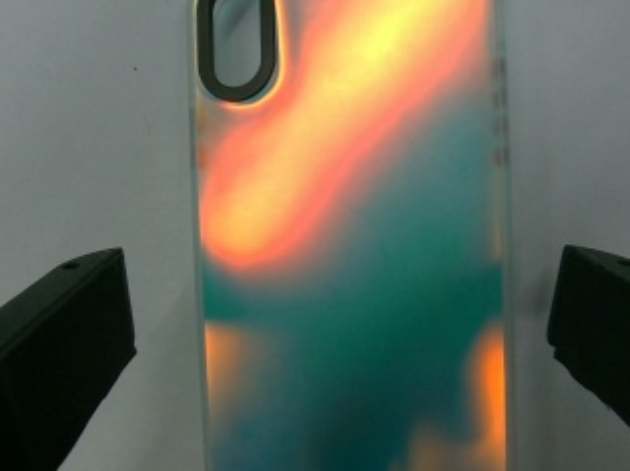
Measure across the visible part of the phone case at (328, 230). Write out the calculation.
Physical span ≈ 7.8 cm
Edge pixels: (199, 230), (504, 230)
Span in pixels = 504 - 199 = 305 px
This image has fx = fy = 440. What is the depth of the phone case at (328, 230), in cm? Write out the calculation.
Distance = focal length · physical span / span in pixels = 440 · 7.8 / 305 = 11.3 cm
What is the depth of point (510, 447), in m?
0.101
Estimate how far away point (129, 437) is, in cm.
12.8
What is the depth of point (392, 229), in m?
0.095
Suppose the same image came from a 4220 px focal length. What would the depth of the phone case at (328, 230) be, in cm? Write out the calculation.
Distance = focal length · physical span / span in pixels = 4220 · 7.8 / 305 = 107.9 cm
